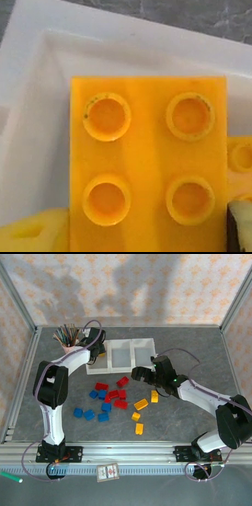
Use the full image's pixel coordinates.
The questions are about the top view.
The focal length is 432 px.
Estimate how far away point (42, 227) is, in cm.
8.0
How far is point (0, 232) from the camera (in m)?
0.08
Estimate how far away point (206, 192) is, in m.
0.08
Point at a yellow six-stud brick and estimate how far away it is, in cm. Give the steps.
Location: (148, 178)
Edges: (70, 203), (227, 203)
Size in the image = 227 - 70 = 157 px
Actual size ≈ 3.0 cm
Distance from the camera = focal length · actual size / size in the image = 432 · 3.0 / 157 = 8.3 cm
